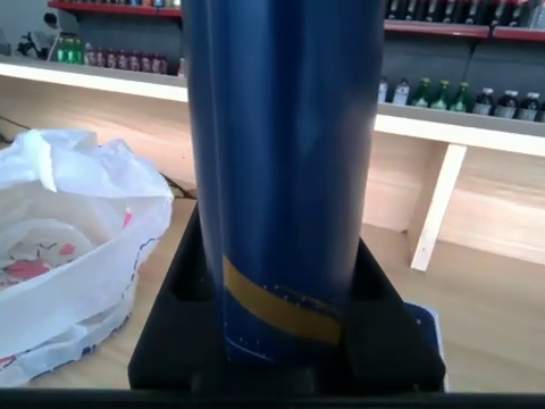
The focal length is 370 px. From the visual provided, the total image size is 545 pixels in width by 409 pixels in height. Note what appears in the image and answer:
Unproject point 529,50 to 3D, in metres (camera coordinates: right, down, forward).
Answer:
(1.149, -0.693, 1.761)

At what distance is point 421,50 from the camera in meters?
1.90

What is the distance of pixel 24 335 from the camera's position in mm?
240

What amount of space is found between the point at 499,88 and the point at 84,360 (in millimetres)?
2109

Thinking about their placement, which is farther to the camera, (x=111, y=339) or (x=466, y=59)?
(x=466, y=59)

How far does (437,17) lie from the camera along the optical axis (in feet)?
5.52

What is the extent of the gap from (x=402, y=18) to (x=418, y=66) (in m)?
0.29

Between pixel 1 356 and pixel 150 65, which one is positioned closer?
pixel 1 356

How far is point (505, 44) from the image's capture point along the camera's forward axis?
1.78 metres

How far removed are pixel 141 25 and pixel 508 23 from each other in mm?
1876

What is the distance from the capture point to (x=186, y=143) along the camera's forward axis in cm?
58.6

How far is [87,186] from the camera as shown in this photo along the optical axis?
337 millimetres

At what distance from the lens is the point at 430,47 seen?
188.0 centimetres

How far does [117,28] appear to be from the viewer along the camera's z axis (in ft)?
7.16

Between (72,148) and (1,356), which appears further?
(72,148)

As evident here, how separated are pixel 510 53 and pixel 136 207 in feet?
6.60

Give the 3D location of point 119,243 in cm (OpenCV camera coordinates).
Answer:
(-13.3, 3.5, 30.7)
